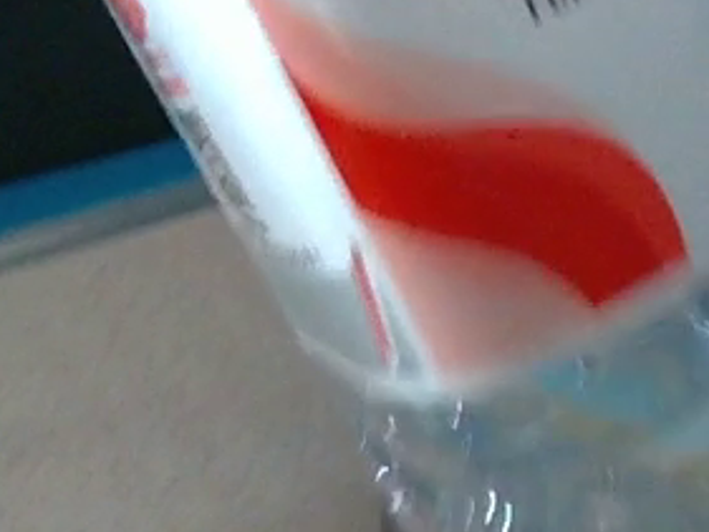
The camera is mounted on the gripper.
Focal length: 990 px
Compute the depth of point x=71, y=503 in camera coordinates.
Answer:
Relative to the camera, point x=71, y=503 sits at a depth of 22.0 inches.
How far away does point x=253, y=379 sit from the point where this was shot?
Answer:
Seen from the camera, point x=253, y=379 lies at a depth of 25.0 inches.
Which object has the greater depth, point x=56, y=344 or point x=82, y=157?
Answer:
Measured from the camera, the farther of point x=56, y=344 and point x=82, y=157 is point x=82, y=157.
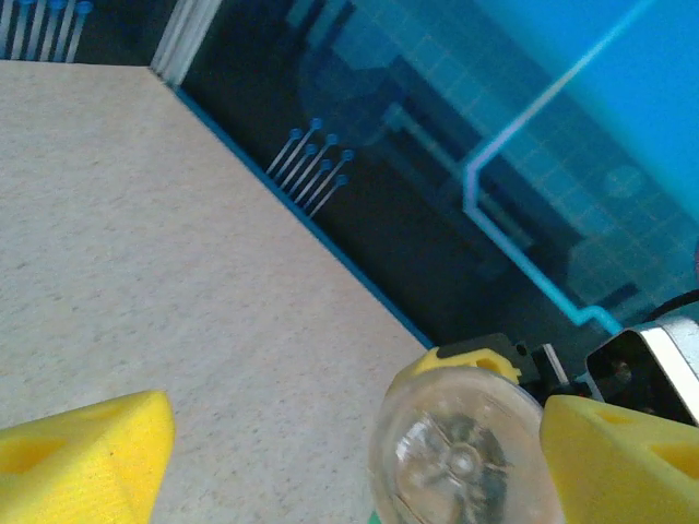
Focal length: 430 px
Compute the depth of point x=138, y=144 in camera coordinates.
Answer:
Relative to the camera, point x=138, y=144 sits at a depth of 23.3 inches.
How far away does point x=677, y=347 sit from the point where this was shot?
Answer:
Seen from the camera, point x=677, y=347 lies at a depth of 5.8 inches.
Which object has the greater depth, point x=28, y=408 or point x=639, y=200?
Answer:
Measured from the camera, the farther of point x=28, y=408 and point x=639, y=200 is point x=639, y=200.
